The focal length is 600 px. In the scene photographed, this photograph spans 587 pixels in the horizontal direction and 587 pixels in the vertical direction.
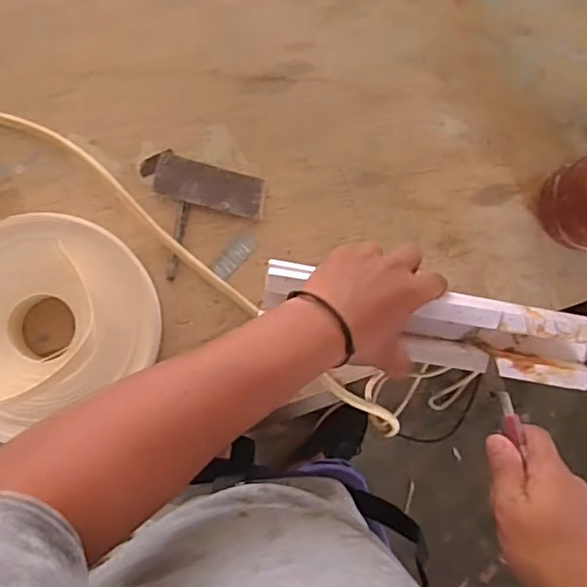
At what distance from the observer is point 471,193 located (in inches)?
22.73

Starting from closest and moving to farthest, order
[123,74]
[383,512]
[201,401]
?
[201,401]
[123,74]
[383,512]

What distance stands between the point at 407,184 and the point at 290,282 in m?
0.167

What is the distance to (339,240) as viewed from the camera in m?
0.550

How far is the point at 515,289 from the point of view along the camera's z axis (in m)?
0.575

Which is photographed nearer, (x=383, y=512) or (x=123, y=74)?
(x=123, y=74)

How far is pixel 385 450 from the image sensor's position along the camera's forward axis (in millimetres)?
1397

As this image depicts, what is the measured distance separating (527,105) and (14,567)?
1.857 feet

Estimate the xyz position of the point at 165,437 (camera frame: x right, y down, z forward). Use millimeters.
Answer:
(-72, 78, 337)

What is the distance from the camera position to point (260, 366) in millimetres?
377

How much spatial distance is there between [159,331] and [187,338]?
0.089 ft

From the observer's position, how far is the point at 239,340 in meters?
0.379

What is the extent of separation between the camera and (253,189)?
0.540 m

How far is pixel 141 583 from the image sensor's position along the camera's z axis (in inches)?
13.99

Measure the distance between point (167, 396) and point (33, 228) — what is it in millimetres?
205

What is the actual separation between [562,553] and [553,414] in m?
1.164

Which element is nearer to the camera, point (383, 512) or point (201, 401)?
point (201, 401)

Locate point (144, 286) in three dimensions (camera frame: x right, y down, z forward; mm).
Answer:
(-121, -8, 481)

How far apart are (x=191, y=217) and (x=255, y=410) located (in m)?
0.215

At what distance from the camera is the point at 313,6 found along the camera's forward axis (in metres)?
0.558

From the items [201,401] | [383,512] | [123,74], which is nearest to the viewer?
[201,401]

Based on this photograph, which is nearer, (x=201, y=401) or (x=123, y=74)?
(x=201, y=401)

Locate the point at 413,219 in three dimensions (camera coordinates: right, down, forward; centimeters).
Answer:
(11.0, -7.2, 56.3)
